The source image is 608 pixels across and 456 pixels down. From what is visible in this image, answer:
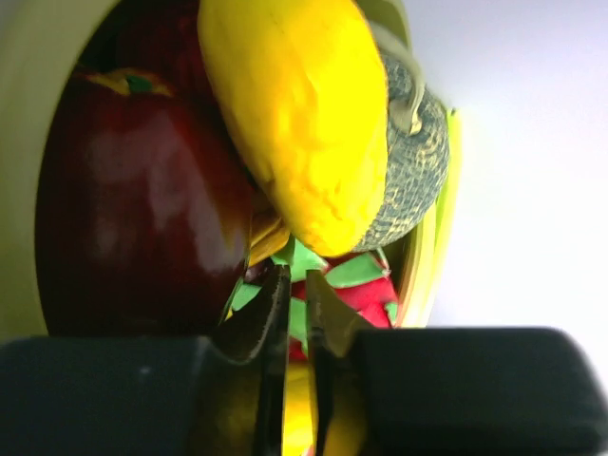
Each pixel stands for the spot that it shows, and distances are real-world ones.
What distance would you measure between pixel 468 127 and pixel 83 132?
0.285m

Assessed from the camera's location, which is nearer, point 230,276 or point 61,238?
point 61,238

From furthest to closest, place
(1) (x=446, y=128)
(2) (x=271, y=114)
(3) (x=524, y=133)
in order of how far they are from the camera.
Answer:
(3) (x=524, y=133)
(1) (x=446, y=128)
(2) (x=271, y=114)

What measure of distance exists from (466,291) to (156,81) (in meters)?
0.371

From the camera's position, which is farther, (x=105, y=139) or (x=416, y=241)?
(x=416, y=241)

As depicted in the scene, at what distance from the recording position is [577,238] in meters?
0.305

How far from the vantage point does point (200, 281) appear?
0.098 metres

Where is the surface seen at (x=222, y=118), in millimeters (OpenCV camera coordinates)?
(-24, -33, 108)

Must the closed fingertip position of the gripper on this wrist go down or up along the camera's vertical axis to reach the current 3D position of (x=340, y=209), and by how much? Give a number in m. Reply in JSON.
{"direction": "up", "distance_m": 0.025}

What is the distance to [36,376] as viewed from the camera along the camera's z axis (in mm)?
31

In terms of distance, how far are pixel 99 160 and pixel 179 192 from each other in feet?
0.058

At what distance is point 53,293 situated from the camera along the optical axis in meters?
0.079

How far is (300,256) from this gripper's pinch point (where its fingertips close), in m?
0.065

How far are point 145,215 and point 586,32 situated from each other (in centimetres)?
28.4

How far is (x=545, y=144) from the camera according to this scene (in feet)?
0.905

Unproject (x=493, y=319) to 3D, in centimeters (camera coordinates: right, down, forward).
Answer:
(19.9, 9.5, 39.1)

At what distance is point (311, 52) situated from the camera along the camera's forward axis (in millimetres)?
86

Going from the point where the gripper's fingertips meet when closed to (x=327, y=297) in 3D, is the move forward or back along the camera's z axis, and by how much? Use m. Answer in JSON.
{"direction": "back", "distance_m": 0.043}

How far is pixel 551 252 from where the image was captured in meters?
0.321

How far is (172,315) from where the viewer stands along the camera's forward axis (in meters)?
0.095

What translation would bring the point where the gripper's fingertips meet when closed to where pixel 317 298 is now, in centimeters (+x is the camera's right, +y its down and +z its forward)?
(0.7, 0.1, -4.5)

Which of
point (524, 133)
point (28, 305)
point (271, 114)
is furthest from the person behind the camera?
point (524, 133)

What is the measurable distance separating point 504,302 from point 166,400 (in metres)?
0.407

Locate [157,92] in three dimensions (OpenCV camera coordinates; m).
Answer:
(-0.035, -0.033, 0.088)

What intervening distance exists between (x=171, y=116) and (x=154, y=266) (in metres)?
0.035

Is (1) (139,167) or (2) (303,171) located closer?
(1) (139,167)

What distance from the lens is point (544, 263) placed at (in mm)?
330
